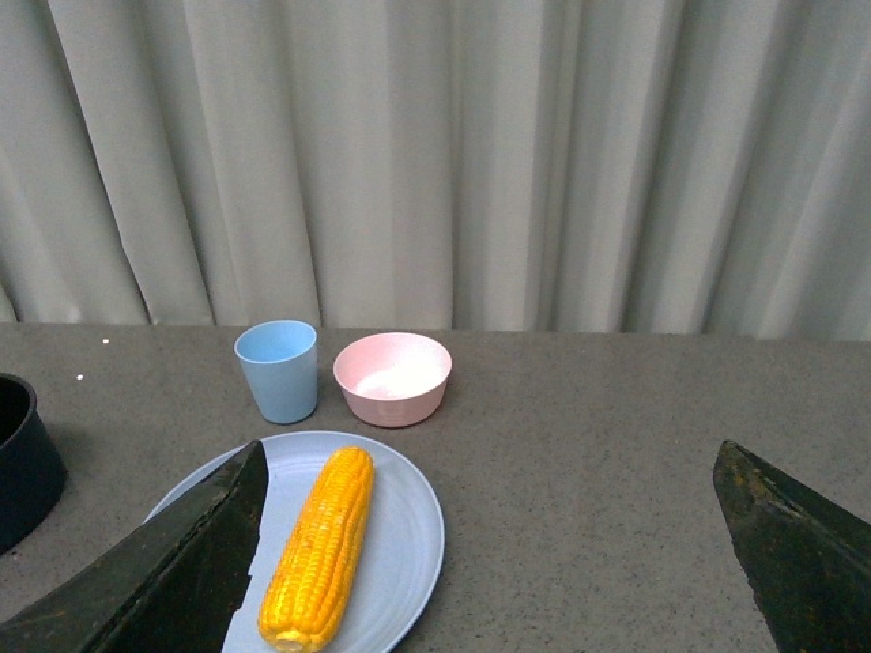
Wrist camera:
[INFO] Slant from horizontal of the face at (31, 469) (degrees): 86
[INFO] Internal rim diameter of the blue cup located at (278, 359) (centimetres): 7.2
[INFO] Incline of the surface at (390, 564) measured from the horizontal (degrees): 3
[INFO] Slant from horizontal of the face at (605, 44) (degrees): 87
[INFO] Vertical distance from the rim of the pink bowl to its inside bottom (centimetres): 4.3
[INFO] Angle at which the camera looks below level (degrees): 30
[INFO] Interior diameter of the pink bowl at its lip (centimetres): 11.4
